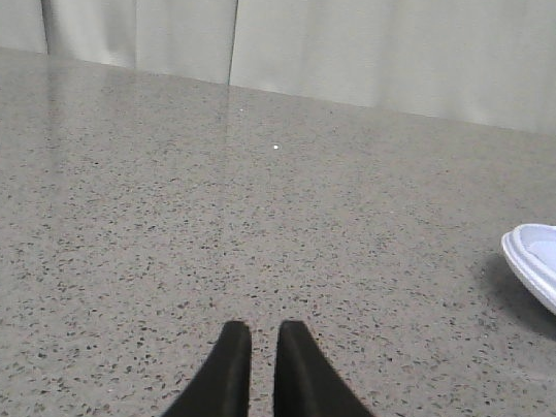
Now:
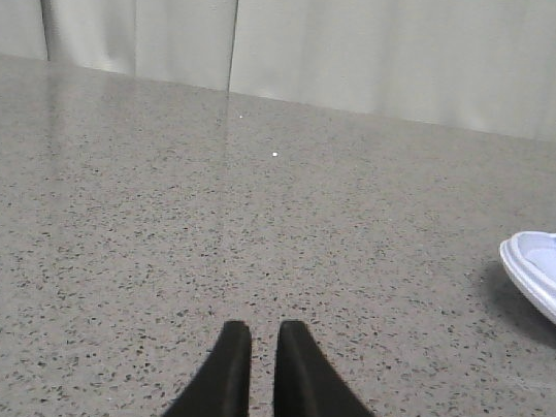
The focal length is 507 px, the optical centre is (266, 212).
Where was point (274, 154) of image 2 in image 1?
[275, 147]
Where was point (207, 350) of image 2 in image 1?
[208, 342]
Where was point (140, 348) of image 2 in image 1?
[141, 340]
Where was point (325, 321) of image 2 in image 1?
[326, 313]
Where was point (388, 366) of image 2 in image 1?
[389, 358]
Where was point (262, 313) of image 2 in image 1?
[263, 305]
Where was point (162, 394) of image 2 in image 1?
[163, 386]
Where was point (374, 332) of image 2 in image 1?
[376, 325]
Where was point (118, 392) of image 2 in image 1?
[118, 384]
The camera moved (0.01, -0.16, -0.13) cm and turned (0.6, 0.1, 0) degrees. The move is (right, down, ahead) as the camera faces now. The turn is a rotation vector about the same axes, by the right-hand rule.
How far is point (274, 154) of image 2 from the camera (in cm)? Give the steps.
In image 1: (275, 147)
Lens distortion: small
Corrected for the turn = (275, 147) rotated by (-0.6, -0.1, 0) degrees = (274, 152)
Disparity in y = 152 - 154 = -2 px, too small to triangulate
Depth by eye ~ 45.3 cm
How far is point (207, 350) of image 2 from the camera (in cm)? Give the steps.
In image 1: (208, 342)
Lens distortion: small
Corrected for the turn = (208, 342) rotated by (-0.6, -0.1, 0) degrees = (207, 348)
Disparity in y = 348 - 350 = -2 px, too small to triangulate
Depth by eye ~ 22.1 cm
